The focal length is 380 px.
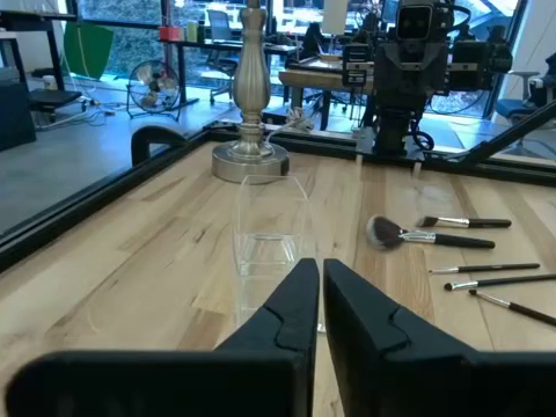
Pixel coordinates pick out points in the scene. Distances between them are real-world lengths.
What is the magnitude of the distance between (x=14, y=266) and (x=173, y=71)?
13.738 ft

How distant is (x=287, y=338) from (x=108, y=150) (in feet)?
11.744

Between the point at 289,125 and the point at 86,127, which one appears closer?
the point at 289,125

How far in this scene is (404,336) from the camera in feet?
0.204

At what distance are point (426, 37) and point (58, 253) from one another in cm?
52.6

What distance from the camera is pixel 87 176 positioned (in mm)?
2752

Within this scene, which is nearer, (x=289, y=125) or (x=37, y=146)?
(x=289, y=125)

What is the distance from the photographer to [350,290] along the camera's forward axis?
0.083m

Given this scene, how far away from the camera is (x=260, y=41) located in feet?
1.815

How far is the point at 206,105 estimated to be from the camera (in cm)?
451.4

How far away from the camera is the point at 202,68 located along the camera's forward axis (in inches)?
175.69

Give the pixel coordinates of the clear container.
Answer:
(265, 238)

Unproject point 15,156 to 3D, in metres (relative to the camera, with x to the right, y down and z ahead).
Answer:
(-2.096, -0.412, 3.030)

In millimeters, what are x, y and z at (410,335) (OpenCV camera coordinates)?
(23, 22, 63)

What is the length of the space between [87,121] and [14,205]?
6.494ft

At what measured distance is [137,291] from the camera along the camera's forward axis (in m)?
0.352

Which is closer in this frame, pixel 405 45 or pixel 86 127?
pixel 405 45

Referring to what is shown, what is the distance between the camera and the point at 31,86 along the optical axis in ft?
13.004
